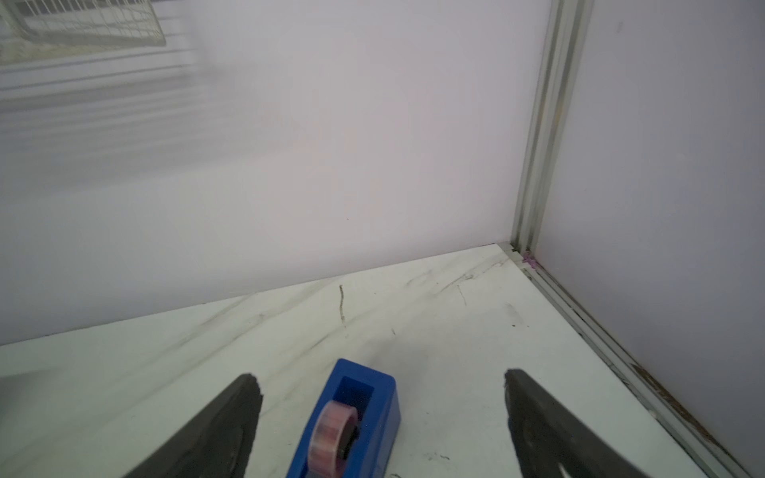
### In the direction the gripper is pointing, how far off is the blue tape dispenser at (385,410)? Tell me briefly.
Looks like 2.8in.

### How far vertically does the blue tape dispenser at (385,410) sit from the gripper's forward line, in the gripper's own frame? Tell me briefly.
Estimate: 5.0in down.

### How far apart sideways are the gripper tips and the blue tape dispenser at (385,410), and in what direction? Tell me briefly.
0.2in right, roughly.

